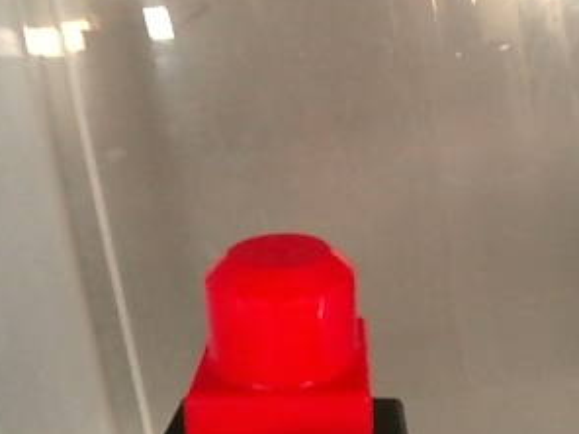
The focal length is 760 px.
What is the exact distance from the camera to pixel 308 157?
0.276m

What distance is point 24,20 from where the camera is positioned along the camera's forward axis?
0.272 metres

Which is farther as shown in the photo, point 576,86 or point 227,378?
point 576,86

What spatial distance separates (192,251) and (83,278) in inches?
1.70

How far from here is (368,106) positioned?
270mm

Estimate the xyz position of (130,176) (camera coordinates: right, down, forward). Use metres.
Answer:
(-0.058, -0.015, 0.282)

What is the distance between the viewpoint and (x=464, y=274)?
28.2 cm

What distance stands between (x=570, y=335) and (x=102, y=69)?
7.86 inches

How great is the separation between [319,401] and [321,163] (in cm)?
15.6

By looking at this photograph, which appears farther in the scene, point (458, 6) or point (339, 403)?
point (458, 6)

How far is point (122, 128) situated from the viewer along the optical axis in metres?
0.278

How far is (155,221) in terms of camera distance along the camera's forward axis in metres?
0.285

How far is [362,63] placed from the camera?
26.7 cm

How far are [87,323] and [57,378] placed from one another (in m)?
0.022

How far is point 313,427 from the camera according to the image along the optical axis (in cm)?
13.0

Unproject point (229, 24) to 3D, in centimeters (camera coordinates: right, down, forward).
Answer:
(-2.1, -6.8, 26.7)

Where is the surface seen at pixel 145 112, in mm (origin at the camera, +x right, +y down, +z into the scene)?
(-51, -38, 276)

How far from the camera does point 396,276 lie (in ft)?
0.930

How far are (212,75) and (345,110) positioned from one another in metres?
0.049

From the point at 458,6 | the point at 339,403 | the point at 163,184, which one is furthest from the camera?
the point at 163,184

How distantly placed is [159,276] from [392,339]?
91 mm

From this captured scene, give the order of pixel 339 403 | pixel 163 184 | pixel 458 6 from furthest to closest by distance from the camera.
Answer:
pixel 163 184 → pixel 458 6 → pixel 339 403

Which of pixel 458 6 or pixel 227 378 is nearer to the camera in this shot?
pixel 227 378
